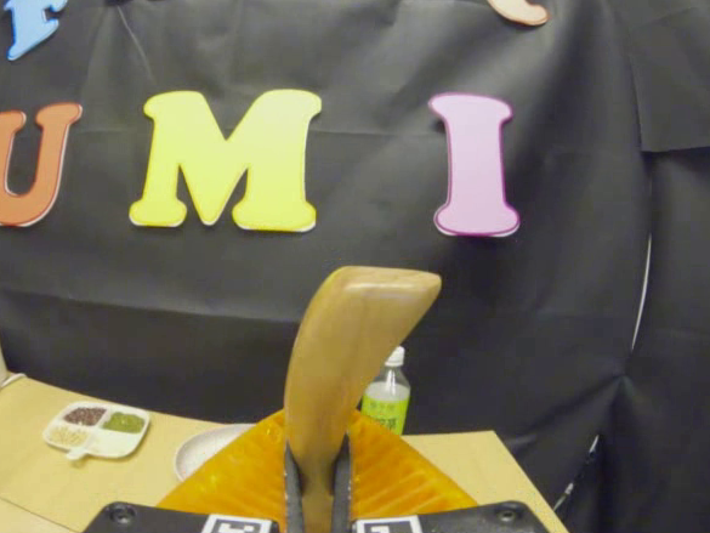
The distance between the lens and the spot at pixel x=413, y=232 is 0.699 metres.
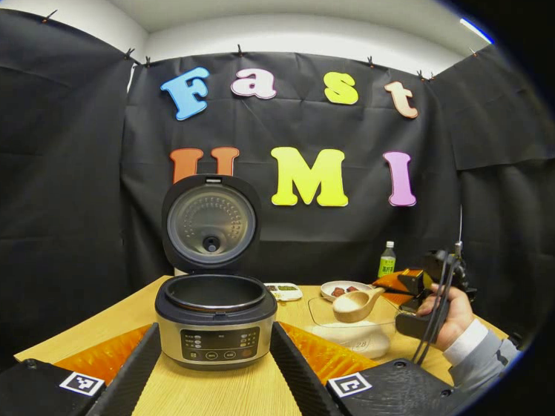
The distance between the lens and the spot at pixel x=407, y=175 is 1.069 metres.
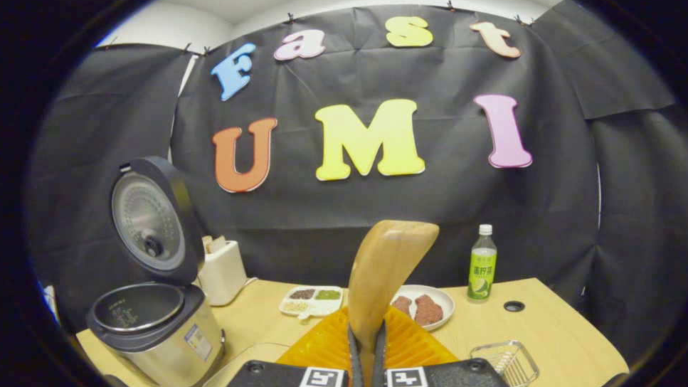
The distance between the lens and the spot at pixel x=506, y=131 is 0.603 metres.
